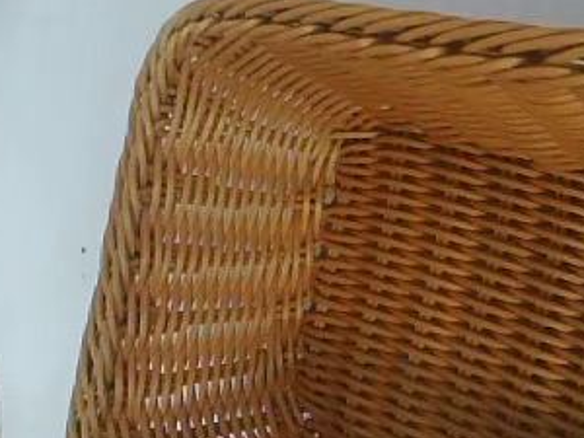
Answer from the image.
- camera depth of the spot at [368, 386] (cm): 36.4
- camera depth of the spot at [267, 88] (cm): 35.2
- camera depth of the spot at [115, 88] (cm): 47.7
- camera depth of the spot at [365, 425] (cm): 36.6
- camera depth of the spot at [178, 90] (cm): 34.1
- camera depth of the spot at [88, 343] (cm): 35.3
